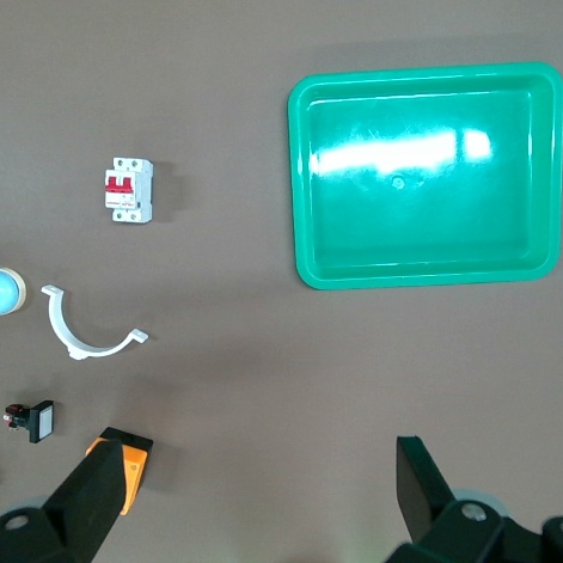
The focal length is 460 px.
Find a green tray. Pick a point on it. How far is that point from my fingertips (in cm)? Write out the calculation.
Where the fingertips would meet: at (260, 446), depth ≈ 16.4 cm
Green tray: at (427, 169), depth ≈ 59.3 cm
Forward = object depth - fingertip depth = 59.3 - 16.4 = 42.9 cm
Right of the fingertips ≈ 18.6 cm
Down from the fingertips ≈ -20.0 cm
Straight-line distance = sqrt(forward^2 + right^2 + down^2) = sqrt(42.9^2 + 18.6^2 + (-20.0)^2) = 50.9 cm
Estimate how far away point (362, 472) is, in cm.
65.9
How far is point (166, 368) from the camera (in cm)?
64.4
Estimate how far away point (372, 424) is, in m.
0.648
